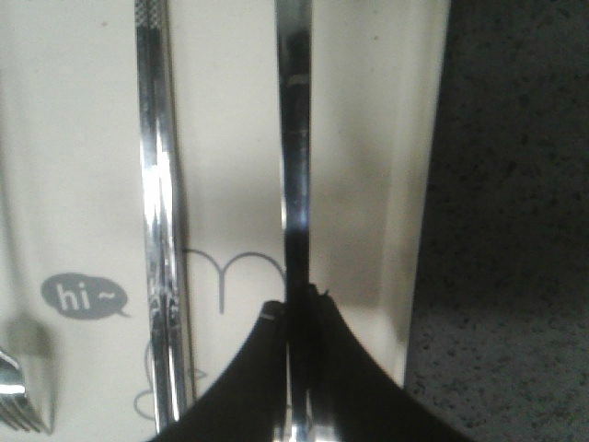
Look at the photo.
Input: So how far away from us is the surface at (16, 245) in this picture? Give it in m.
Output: 0.161 meters
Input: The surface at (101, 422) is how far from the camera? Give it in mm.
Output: 179 millimeters
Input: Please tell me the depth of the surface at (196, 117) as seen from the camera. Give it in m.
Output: 0.142 meters
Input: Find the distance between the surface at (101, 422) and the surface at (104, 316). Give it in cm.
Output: 4.7 centimeters
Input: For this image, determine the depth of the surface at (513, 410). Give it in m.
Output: 0.160 meters
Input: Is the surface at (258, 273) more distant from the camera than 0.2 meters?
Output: No
